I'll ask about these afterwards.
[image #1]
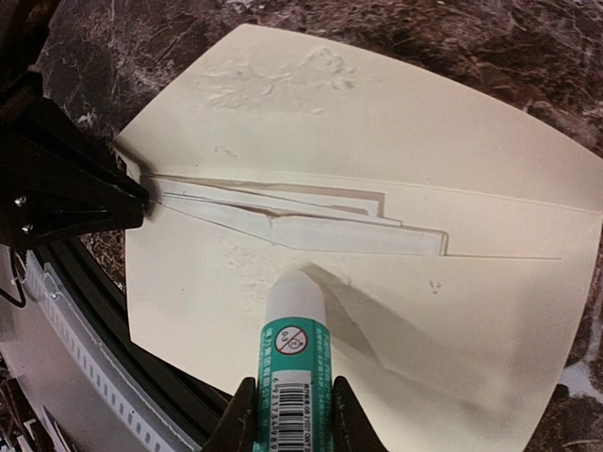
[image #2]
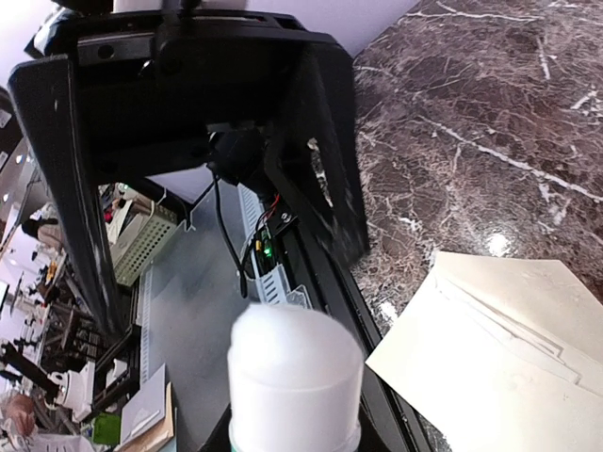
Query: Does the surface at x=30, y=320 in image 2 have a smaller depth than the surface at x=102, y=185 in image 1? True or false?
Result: false
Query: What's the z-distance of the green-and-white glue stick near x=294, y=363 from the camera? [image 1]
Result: roughly 86 millimeters
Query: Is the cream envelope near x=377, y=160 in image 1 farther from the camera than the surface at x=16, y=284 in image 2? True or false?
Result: false
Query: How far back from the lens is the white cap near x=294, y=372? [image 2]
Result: roughly 57 millimeters
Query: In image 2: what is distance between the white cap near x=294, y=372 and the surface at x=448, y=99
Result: roughly 399 millimeters
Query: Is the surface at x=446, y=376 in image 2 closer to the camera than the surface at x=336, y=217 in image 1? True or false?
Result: false
